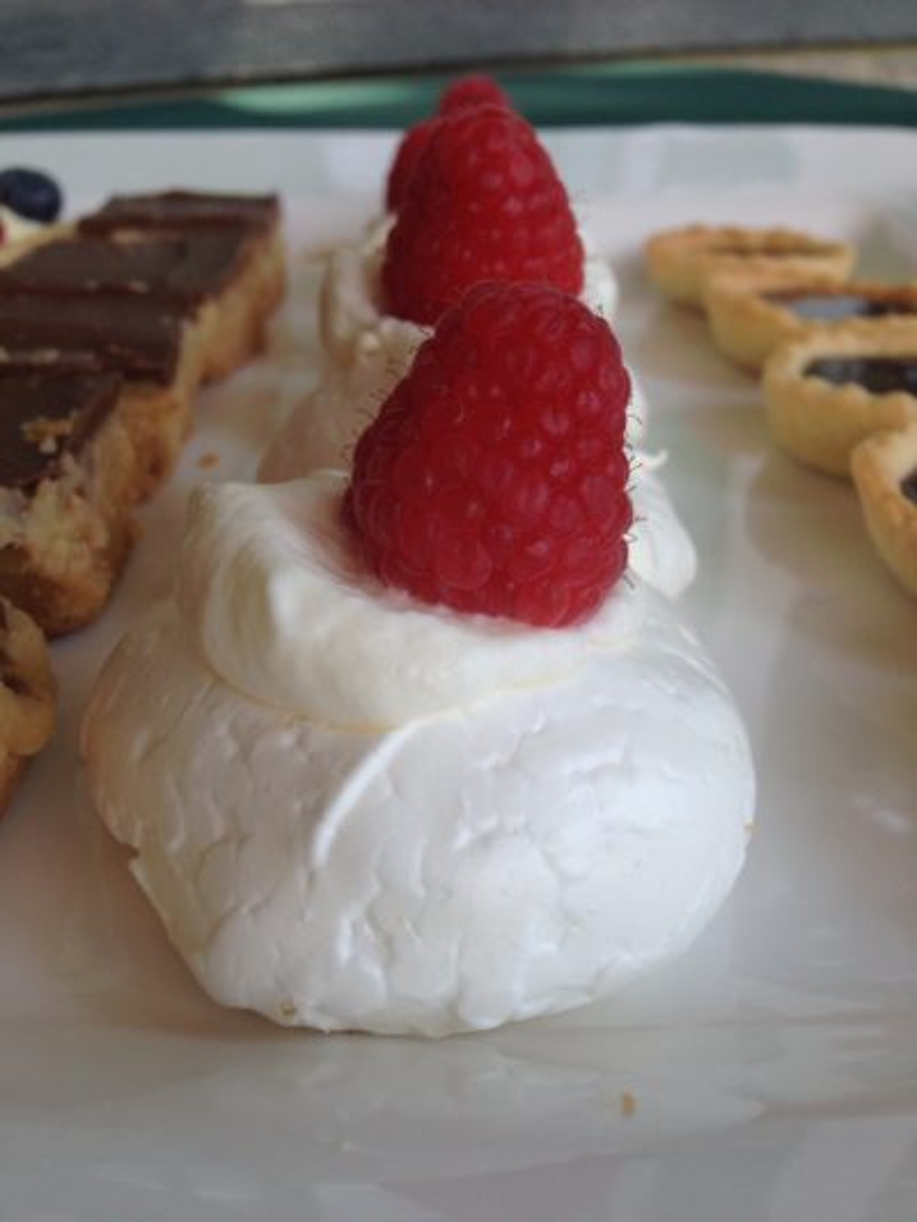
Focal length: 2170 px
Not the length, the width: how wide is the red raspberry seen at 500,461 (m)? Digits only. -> 0.022
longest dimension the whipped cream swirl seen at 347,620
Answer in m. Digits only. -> 0.038
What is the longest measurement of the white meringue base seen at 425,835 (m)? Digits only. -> 0.054
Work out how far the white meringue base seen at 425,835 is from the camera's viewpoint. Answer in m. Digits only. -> 0.181
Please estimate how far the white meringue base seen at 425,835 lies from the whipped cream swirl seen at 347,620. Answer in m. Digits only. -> 0.019
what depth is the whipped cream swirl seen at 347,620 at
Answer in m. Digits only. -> 0.182
